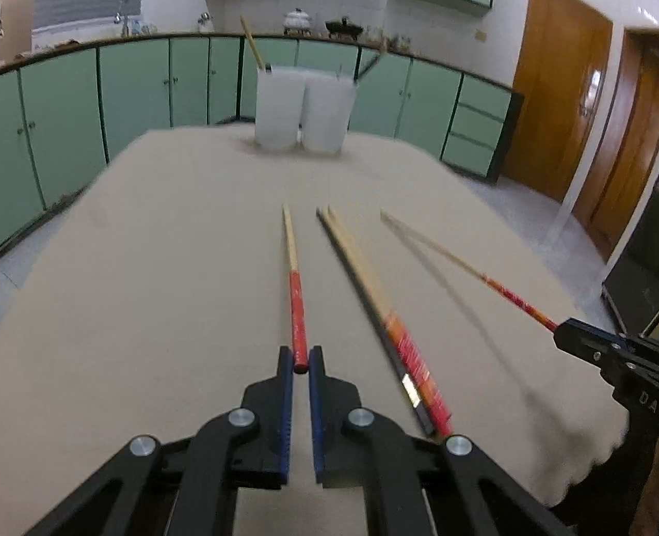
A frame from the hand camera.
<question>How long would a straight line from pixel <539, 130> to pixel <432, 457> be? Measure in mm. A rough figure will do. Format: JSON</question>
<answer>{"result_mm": 3178}</answer>
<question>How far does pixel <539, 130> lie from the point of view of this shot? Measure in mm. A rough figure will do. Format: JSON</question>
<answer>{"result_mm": 2240}</answer>
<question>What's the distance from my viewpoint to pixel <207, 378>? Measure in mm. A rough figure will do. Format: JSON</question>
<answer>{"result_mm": 167}</answer>
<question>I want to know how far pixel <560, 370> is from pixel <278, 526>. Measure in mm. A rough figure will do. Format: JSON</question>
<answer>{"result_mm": 252}</answer>
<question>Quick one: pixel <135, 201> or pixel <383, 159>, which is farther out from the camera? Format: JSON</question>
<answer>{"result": "pixel <383, 159>"}</answer>
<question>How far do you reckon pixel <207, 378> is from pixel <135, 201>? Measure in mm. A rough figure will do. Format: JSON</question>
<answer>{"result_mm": 241}</answer>
